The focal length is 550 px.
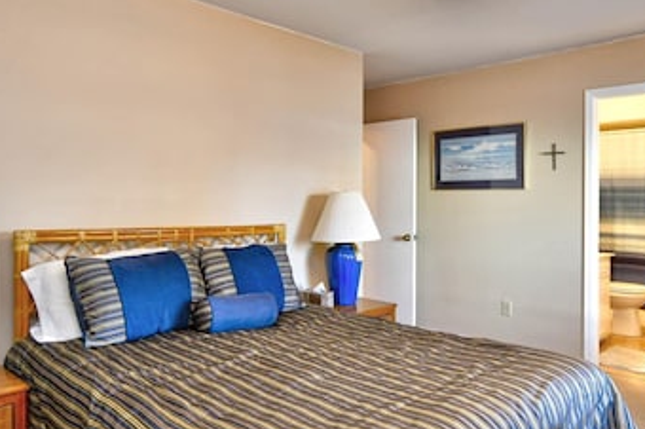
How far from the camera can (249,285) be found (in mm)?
2977

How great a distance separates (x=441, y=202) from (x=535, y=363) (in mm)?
2997

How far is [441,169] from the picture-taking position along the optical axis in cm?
499

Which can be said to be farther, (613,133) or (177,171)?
(613,133)

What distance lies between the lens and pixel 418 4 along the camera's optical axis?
10.6 ft

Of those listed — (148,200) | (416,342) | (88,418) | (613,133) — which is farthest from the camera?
(613,133)

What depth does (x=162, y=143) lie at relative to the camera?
10.7 feet

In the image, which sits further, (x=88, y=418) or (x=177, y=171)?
(x=177, y=171)

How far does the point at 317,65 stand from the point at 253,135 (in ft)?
2.63

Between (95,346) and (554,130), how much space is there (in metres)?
3.49

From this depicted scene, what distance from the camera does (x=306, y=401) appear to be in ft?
5.86

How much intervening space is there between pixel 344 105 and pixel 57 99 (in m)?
2.05

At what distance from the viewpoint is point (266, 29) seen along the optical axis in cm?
371

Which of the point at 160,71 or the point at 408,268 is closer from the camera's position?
the point at 160,71

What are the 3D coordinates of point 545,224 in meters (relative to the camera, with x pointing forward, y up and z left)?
(4.25, -0.08, -1.77)

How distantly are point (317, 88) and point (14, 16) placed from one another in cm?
195

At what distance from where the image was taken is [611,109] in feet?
18.8

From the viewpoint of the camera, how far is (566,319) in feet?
13.6

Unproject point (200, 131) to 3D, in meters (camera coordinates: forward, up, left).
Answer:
(3.41, 0.51, 0.73)

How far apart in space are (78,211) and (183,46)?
1.12m

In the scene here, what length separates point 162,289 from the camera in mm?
2681

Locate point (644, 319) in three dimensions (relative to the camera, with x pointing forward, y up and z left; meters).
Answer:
(5.52, -1.08, -3.34)

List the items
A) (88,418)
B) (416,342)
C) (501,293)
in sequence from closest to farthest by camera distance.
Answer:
(88,418) → (416,342) → (501,293)
